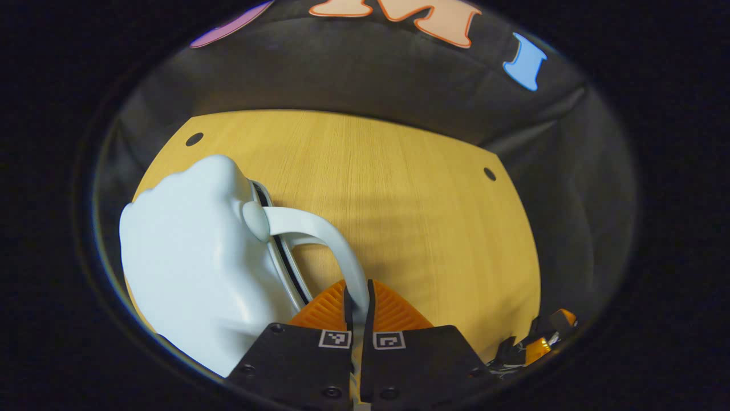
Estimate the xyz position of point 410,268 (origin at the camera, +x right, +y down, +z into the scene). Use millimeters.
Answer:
(70, 101, 254)

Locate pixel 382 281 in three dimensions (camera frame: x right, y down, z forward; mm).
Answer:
(25, 115, 233)

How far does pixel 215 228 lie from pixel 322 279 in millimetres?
157

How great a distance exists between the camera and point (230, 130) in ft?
1.020

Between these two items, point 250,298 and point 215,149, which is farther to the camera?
point 215,149

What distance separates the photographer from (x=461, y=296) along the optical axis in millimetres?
244

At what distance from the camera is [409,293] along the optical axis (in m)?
0.232

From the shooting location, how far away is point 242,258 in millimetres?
108

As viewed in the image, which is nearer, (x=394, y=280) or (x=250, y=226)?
(x=250, y=226)

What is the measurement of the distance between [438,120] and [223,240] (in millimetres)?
529

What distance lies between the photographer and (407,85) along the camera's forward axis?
0.316 m

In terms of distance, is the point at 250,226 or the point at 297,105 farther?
the point at 297,105

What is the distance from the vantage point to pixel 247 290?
0.097 metres

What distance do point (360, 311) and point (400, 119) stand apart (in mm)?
477

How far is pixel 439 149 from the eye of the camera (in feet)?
1.418

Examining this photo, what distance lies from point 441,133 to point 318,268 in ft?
1.660

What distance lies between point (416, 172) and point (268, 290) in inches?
13.71

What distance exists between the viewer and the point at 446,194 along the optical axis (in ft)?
1.160

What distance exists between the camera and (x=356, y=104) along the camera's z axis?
376 millimetres

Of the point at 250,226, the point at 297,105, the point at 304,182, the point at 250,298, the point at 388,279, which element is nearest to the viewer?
the point at 250,298

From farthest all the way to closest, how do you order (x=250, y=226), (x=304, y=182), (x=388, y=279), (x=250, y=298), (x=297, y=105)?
(x=297, y=105)
(x=304, y=182)
(x=388, y=279)
(x=250, y=226)
(x=250, y=298)

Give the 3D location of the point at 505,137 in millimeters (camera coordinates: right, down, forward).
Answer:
(493, -281, 447)
